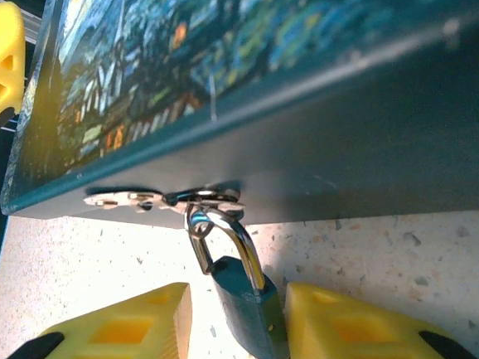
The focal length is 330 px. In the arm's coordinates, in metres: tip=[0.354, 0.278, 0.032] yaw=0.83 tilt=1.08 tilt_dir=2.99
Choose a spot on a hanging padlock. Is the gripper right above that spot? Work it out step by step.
Hanging padlock: pixel (245, 303)
Going straight down, the gripper lands at: (238, 298)
Offset right in the picture: about 0.006 m
Offset up in the picture: about -0.002 m
Picture right, in the arm's axes = (cos(yaw), sin(yaw)) = (cos(0.83), sin(0.83)) = (0.675, 0.738)
Picture up, in the arm's axes = (-sin(yaw), cos(yaw)) = (-0.738, 0.675)
Move = offset right * picture right + offset up * picture up = 0.006 * (0.675, 0.738) + (-0.002) * (-0.738, 0.675) = (0.006, 0.003) m
Target = tip + move = (0.354, 0.278) + (0.006, 0.003) = (0.360, 0.281) m
Distance to move = sqrt(0.006^2 + 0.003^2) = 0.007 m
Lined up (within 0.02 m)? 0.007 < 0.02, so yes
